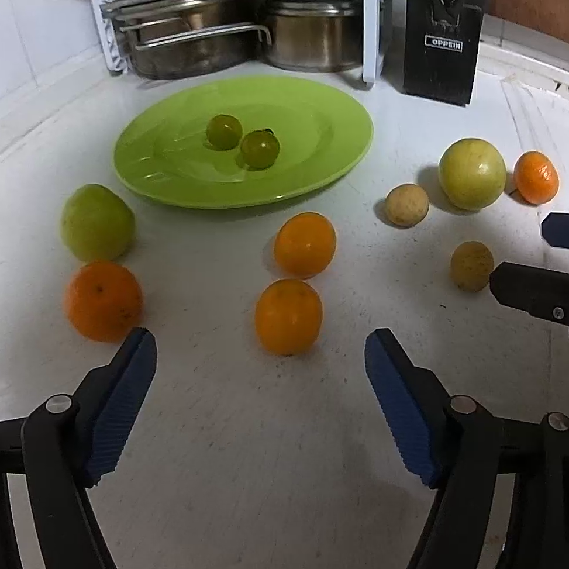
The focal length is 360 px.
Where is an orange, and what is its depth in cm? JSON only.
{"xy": [288, 317], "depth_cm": 14.9}
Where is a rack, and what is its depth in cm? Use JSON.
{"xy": [373, 13], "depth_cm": 29.3}
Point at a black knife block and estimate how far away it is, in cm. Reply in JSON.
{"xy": [443, 24], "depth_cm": 29.3}
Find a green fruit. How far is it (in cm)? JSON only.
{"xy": [96, 223], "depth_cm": 19.2}
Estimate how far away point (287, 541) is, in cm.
10.3
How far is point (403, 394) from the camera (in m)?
0.079
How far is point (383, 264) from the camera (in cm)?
19.8
